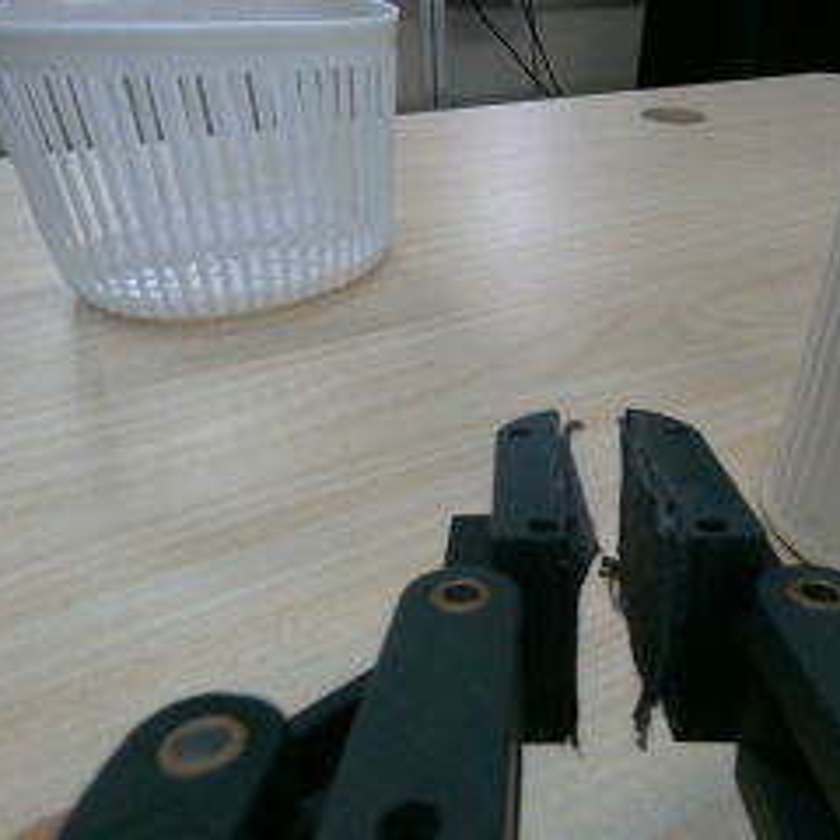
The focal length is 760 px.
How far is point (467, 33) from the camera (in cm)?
161.4
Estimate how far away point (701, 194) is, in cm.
45.5
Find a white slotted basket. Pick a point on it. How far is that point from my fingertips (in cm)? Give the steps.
Where the fingertips would meet: at (596, 471), depth: about 11.4 cm
White slotted basket: at (183, 152), depth: about 24.0 cm
Ahead = object depth - fingertip depth = 24.0 - 11.4 = 12.6 cm
Right of the fingertips: about -12.0 cm
Down from the fingertips: about -9.3 cm
Distance = sqrt(ahead^2 + right^2 + down^2) = sqrt(12.6^2 + (-12.0)^2 + (-9.3)^2) = 19.7 cm
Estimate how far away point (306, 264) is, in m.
0.294
